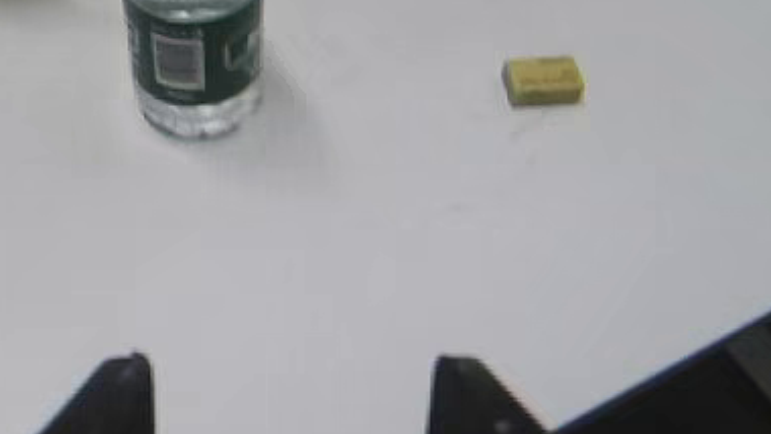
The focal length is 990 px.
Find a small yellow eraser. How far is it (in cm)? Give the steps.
Location: (534, 80)
Endpoints: (506, 83), (583, 79)
Span in the image = √((583 − 506)² + (83 − 79)²) = 77 px
Real span ≈ 3.5 cm
Distance from the camera = focal length × real span / span in the image = 990 × 3.5 / 77 = 45.0 cm
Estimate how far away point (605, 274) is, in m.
0.407
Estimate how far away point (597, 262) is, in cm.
41.0
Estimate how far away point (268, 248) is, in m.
0.413
